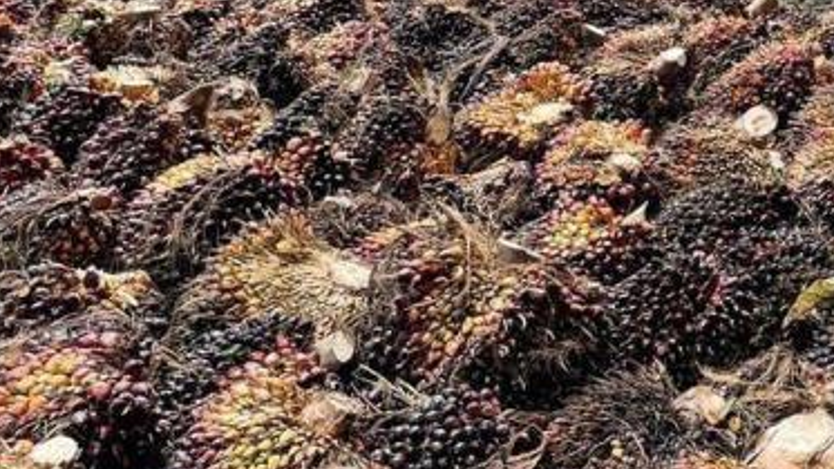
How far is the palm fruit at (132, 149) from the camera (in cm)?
340.4
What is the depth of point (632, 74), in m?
3.70
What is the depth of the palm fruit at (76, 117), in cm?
360.0
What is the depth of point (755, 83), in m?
3.68
